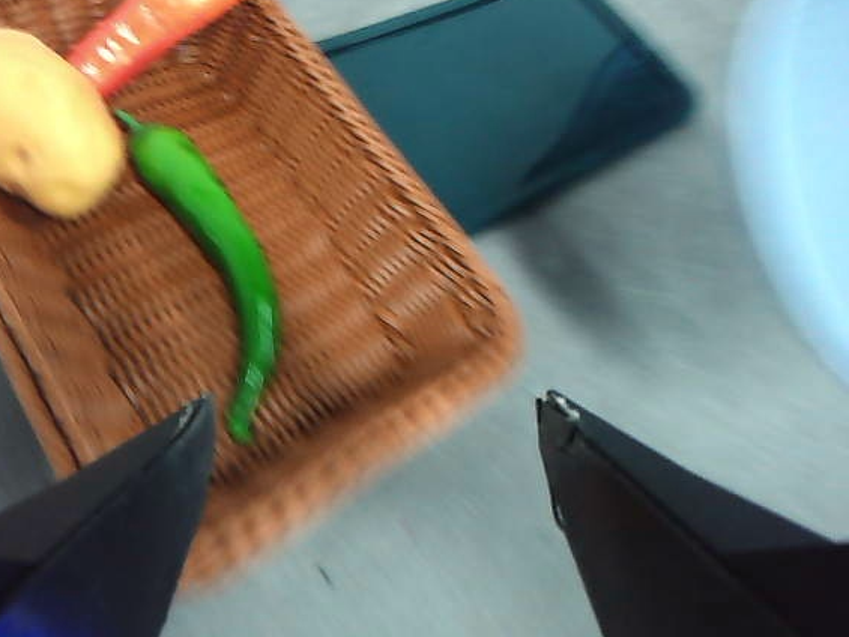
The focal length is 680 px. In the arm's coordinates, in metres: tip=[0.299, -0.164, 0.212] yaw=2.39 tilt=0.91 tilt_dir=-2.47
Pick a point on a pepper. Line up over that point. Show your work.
Pepper: pixel (212, 242)
Where the gripper would land: (300, 572)
Gap right in the image ≈ -0.053 m
Gap up in the image ≈ 0.140 m
Image right, in the arm's axes = (cos(yaw), sin(yaw)) = (cos(2.39), sin(2.39)) = (-0.731, 0.683)
Image up, in the arm's axes = (-sin(yaw), cos(yaw)) = (-0.683, -0.731)
Move = gap right · image right + gap up · image up = -0.053 · (-0.731, 0.683) + 0.140 · (-0.683, -0.731) = (-0.057, -0.139) m
New position = tip + move = (0.299, -0.164) + (-0.057, -0.139) = (0.242, -0.303) m
Length of the move = √((-0.057)² + (-0.139)²) = 0.150 m
Lined up before the move (within 0.02 m)? 0.150 ≥ 0.02, so no
